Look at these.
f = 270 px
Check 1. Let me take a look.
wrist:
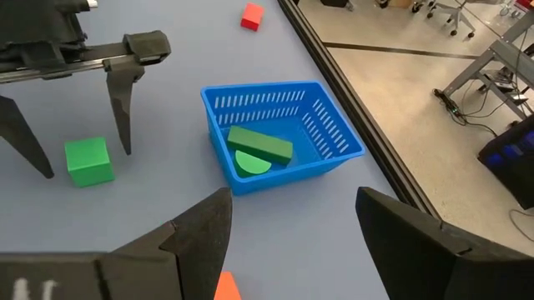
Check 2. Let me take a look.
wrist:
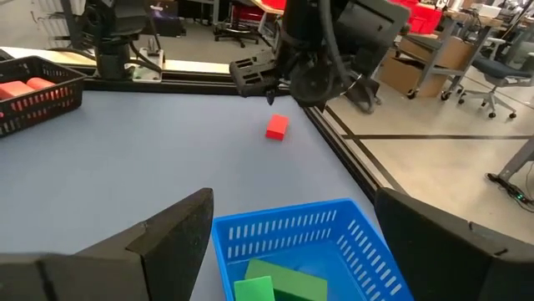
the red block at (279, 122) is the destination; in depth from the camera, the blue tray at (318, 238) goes farther
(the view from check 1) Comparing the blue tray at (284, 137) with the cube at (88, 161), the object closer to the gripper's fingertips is the cube.
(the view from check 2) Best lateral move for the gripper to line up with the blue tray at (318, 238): right.
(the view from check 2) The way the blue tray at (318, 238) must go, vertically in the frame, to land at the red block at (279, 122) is up.
